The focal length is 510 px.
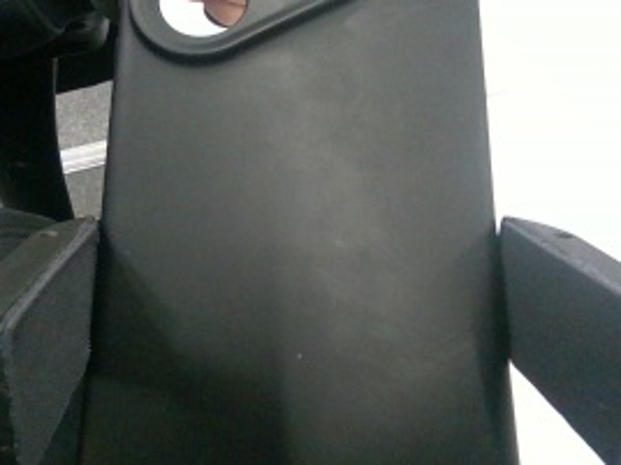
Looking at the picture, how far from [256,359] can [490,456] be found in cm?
3.9

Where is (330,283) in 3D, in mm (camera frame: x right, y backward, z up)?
(3, -83, -8)

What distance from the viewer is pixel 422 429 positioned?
0.267 ft

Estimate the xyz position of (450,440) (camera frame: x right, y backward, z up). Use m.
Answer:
(0.021, -0.082, -0.032)

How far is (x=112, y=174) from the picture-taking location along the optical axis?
0.09 meters

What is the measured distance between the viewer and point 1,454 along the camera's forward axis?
5.6 cm

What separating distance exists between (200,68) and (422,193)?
0.05 meters

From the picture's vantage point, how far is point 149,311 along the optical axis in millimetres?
81

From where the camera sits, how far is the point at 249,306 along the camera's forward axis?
0.268 ft

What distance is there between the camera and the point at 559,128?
32.2 centimetres

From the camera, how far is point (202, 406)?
3.15 inches

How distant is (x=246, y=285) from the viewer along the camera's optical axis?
8.2 centimetres

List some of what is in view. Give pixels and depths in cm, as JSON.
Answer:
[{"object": "case", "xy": [304, 176], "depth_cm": 8.6}]

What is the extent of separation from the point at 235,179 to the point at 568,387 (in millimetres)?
60

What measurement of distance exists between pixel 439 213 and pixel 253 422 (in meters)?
0.05
